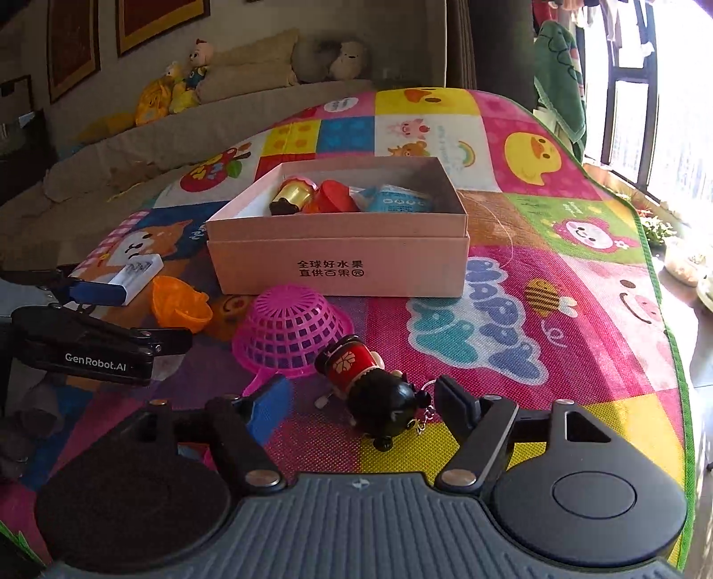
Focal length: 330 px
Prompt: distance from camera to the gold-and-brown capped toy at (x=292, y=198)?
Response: 14.0 in

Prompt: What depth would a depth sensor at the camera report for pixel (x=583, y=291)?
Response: 9.9 in

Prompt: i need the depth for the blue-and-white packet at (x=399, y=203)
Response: 11.6 in

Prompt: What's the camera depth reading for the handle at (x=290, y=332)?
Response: 7.6 in

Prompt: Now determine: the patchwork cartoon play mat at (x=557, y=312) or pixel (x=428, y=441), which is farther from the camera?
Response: The patchwork cartoon play mat at (x=557, y=312)

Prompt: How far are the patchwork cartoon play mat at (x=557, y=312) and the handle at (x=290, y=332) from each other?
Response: 7.8 in

